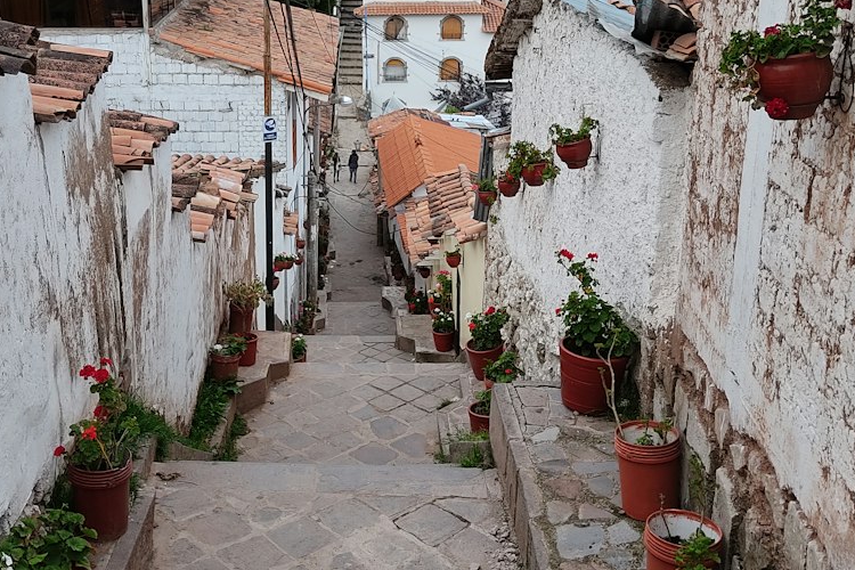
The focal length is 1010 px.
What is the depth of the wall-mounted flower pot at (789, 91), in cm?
345.7
